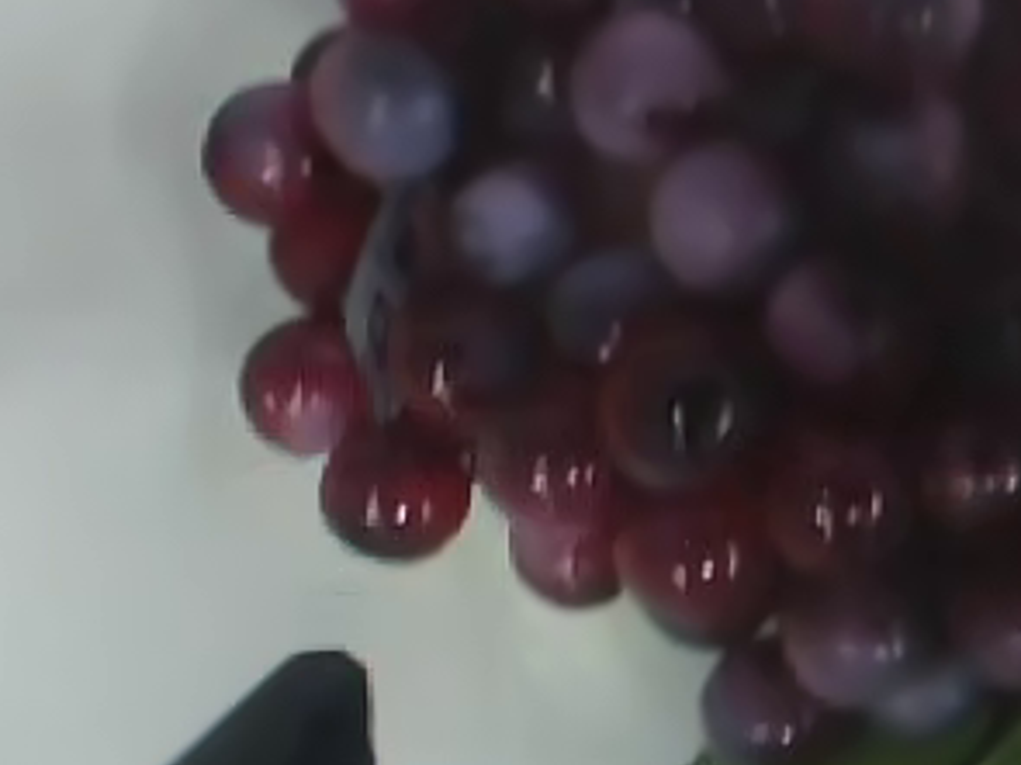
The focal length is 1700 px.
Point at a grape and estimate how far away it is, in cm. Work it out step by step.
Pixel: (721, 209)
Opposite edges: (680, 157), (761, 278)
Apparent size = sqrt((761 - 680)^2 + (278 - 157)^2) = 146 px
Real size ≈ 1.6 cm
Depth = focal length * real size / apparent size = 1700 * 1.6 / 146 = 18.6 cm
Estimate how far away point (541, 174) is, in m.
0.200
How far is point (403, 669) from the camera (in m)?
0.230
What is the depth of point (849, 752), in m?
0.210
